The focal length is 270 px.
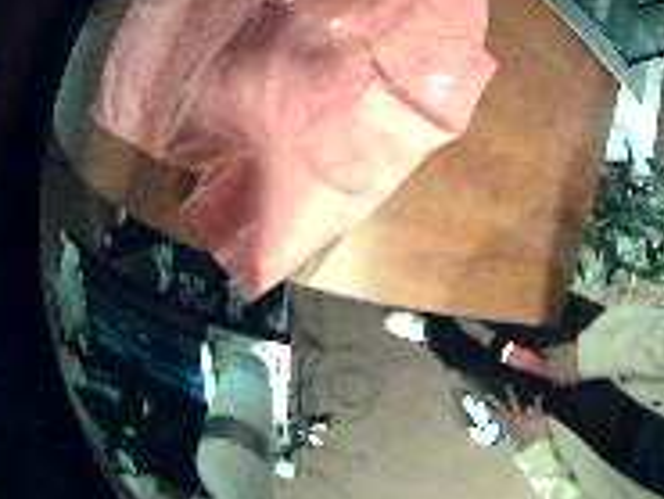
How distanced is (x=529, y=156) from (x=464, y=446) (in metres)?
1.65

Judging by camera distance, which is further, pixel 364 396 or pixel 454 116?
pixel 364 396

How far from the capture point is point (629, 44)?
16.76 inches

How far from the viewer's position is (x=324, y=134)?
34.4cm

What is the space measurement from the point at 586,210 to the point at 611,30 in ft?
3.11

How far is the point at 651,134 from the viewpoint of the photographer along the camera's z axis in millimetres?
509

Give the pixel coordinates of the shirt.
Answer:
[285,62]

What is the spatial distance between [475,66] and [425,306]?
368 mm

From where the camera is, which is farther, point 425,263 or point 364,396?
point 364,396

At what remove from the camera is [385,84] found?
0.33m

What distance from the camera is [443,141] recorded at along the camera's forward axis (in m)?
0.32

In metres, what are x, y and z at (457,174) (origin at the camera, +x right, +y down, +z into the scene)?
(0.164, -0.106, 0.346)

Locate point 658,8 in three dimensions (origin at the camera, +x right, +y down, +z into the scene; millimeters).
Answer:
(904, -905, 216)

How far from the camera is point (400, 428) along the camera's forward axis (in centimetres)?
125.2

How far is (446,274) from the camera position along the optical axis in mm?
370

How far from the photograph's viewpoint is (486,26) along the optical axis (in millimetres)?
301

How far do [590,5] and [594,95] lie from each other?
69.9 cm

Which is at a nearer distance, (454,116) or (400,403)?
(454,116)
